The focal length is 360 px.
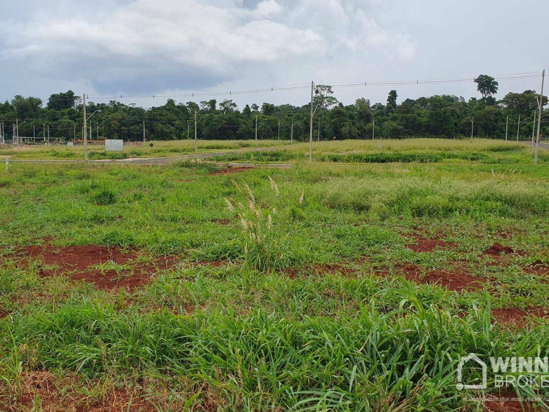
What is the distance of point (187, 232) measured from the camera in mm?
6215

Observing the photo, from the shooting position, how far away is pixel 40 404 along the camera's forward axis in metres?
2.26

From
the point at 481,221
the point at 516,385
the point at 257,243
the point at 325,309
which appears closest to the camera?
the point at 516,385

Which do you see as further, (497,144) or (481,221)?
(497,144)

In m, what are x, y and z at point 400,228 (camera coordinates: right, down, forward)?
(2.23, 0.40, 6.40)

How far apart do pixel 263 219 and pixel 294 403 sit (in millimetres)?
3152

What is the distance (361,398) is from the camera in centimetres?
209

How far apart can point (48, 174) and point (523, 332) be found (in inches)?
725

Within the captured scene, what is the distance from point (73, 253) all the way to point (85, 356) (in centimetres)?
312

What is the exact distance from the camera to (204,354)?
8.27 ft

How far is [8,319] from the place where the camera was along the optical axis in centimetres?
318

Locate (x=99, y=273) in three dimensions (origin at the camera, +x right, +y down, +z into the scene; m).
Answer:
(-2.16, 0.83, 4.51)

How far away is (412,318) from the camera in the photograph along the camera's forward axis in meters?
2.53

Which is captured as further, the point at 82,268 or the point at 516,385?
the point at 82,268

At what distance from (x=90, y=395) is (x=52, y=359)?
0.54 meters

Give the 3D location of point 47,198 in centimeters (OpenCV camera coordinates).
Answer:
(-627, -22, 1014)

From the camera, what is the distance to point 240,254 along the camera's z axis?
4.90m

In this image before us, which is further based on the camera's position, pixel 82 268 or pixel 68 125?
pixel 68 125

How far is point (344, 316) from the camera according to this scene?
2.81 meters

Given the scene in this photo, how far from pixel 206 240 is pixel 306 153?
105 ft

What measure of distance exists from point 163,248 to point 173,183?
7.79 metres

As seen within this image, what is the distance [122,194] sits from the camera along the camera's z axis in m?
10.6

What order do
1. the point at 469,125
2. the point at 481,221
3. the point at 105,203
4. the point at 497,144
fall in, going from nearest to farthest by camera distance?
the point at 481,221 → the point at 105,203 → the point at 497,144 → the point at 469,125
